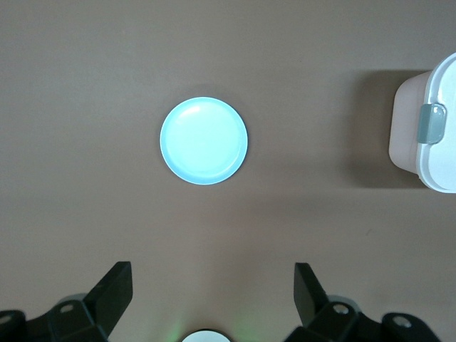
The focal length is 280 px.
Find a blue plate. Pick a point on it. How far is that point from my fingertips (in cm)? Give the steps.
Where the fingertips would meet: at (212, 278), depth ~ 16.4 cm
Blue plate: at (204, 140), depth ~ 60.1 cm
Ahead = object depth - fingertip depth = 60.1 - 16.4 = 43.7 cm
Right of the fingertips ~ -4.5 cm
Down from the fingertips ~ -13.5 cm
Distance = sqrt(ahead**2 + right**2 + down**2) = sqrt(43.7**2 + (-4.5)**2 + (-13.5)**2) = 46.0 cm
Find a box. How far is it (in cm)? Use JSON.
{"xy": [427, 132], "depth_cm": 45.5}
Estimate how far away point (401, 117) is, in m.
0.550
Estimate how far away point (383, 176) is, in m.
0.626
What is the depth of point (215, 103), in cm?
57.9
